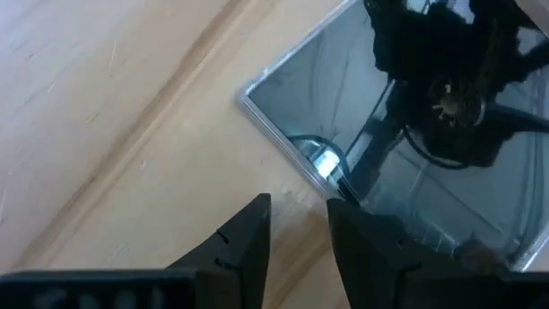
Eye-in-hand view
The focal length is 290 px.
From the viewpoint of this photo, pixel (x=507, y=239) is 12 centimetres away.
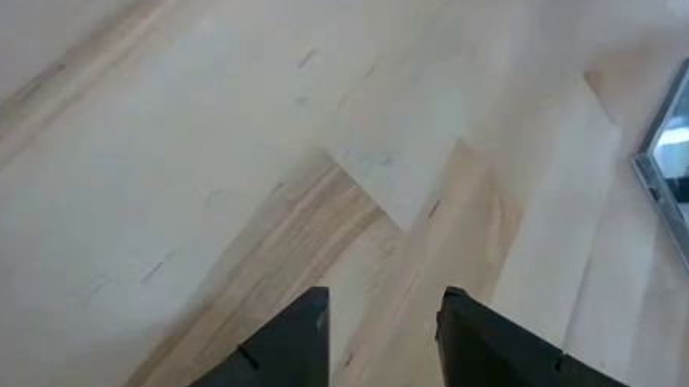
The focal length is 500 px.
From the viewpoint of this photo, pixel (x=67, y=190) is 11 centimetres away.
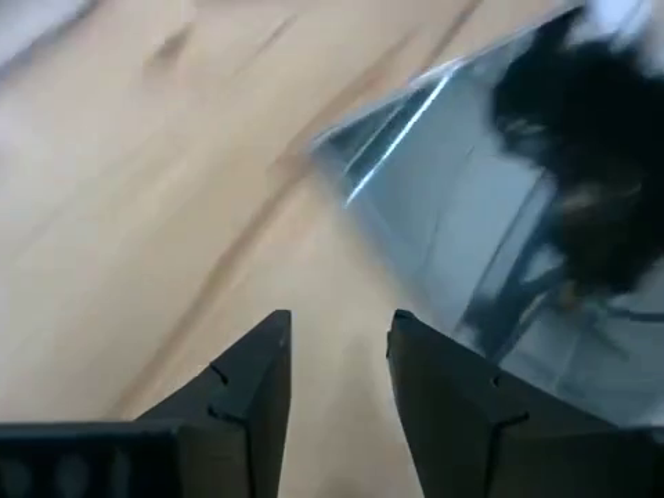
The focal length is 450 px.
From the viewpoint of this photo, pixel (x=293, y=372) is 14 centimetres away.
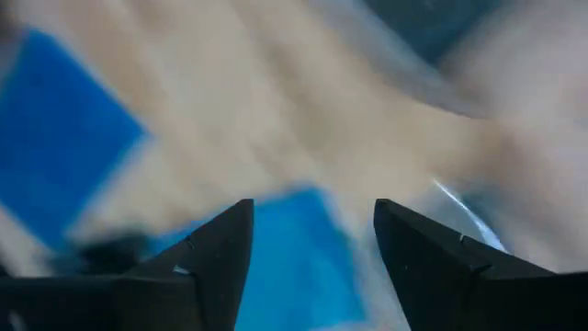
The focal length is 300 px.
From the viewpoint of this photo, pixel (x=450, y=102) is 24 centimetres away.
